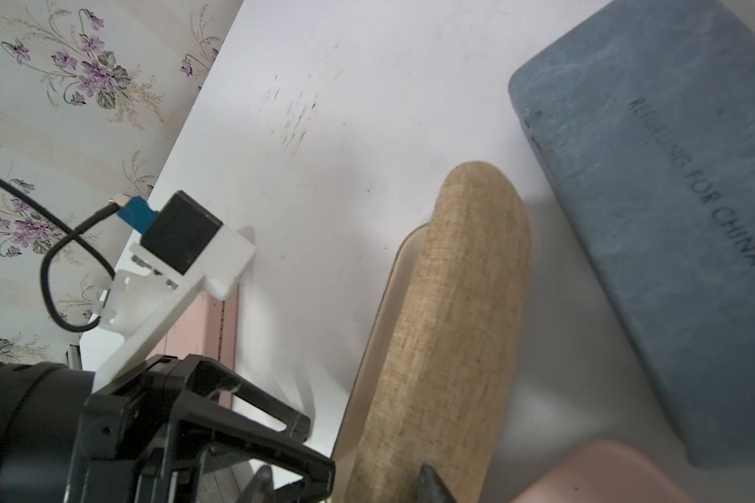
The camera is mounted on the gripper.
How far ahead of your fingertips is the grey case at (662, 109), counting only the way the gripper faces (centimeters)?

Something like 6.9 centimeters.

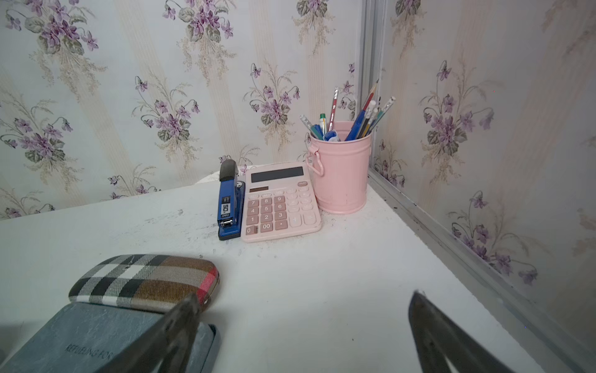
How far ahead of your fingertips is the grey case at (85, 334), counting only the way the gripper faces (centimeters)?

Something like 4.4 centimeters.

